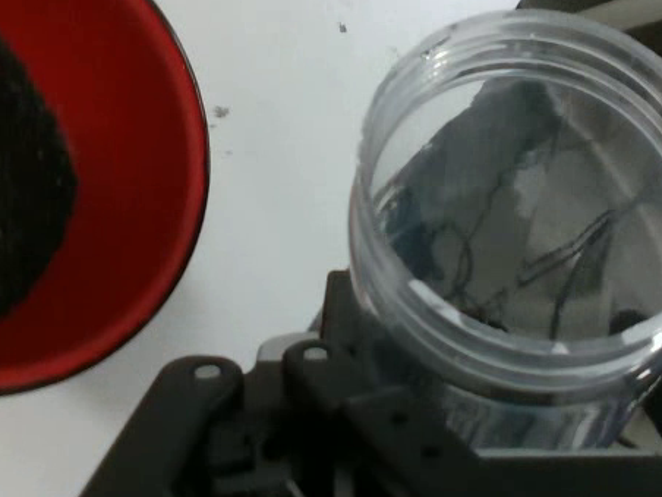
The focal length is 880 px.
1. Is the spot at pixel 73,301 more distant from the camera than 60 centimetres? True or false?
false
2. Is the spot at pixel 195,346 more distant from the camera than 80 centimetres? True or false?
false
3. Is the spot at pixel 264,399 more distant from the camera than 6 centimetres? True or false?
true
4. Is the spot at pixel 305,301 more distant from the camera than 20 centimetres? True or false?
true
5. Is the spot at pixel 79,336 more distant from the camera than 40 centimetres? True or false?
false
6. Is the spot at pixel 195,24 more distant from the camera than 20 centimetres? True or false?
true
